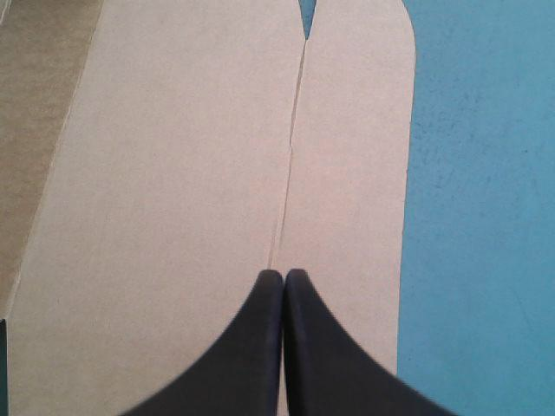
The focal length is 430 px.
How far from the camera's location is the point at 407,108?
14.96 inches

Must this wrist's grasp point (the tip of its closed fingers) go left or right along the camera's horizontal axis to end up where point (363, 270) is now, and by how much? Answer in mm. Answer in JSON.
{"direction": "right", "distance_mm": 67}

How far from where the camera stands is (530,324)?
13.13 inches

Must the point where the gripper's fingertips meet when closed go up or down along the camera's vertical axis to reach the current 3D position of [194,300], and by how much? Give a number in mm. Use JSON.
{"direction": "down", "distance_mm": 52}

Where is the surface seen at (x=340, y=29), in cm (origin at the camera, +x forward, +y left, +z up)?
(39.7, -5.9, 14.6)

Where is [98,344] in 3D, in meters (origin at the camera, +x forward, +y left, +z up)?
(0.310, 0.127, -0.112)

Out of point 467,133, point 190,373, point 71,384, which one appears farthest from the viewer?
point 467,133

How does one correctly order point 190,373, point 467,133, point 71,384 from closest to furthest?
1. point 190,373
2. point 71,384
3. point 467,133

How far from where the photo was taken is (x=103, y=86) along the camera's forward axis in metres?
0.370

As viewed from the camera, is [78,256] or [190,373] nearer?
[190,373]

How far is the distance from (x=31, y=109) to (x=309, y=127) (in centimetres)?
23.4

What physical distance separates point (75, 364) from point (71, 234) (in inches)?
3.72

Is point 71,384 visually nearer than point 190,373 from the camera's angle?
No

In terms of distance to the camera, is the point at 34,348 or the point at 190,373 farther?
the point at 34,348

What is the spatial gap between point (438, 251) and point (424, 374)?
93 mm

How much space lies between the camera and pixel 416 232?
0.350 m

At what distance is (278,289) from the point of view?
10.4cm

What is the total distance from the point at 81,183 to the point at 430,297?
0.291m

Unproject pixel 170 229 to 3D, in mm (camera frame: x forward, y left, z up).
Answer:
(336, 83, -33)

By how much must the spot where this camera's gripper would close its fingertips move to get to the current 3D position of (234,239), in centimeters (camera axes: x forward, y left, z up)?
(21.3, 3.4, -0.9)

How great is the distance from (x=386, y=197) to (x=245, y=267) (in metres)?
0.129

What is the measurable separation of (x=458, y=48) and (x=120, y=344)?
38.0 centimetres

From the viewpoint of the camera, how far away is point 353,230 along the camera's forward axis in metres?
0.344

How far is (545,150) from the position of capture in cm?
37.4

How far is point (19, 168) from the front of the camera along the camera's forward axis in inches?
13.69

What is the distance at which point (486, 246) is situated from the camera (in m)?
0.349

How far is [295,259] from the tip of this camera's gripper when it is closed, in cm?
21.3
